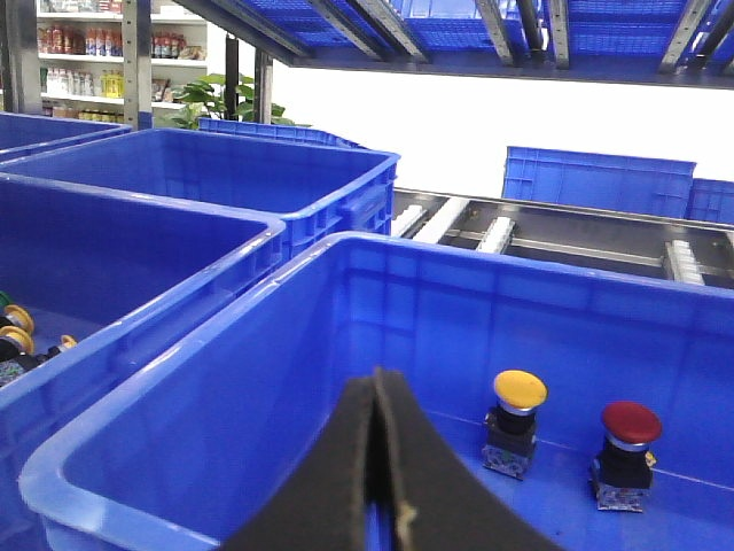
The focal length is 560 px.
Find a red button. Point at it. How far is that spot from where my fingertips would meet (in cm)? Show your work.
Where the fingertips would meet: pixel (378, 417), depth: about 11.7 cm
Red button: pixel (631, 421), depth: about 39.6 cm
Forward = object depth - fingertip depth = 39.6 - 11.7 = 27.9 cm
Right of the fingertips: about 18.3 cm
Down from the fingertips: about 7.9 cm
Total distance = sqrt(forward^2 + right^2 + down^2) = sqrt(27.9^2 + 18.3^2 + 7.9^2) = 34.3 cm
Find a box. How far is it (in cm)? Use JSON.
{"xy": [174, 459], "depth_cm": 30.8}
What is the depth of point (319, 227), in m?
0.581
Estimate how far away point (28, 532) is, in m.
0.296
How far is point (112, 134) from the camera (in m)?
0.909
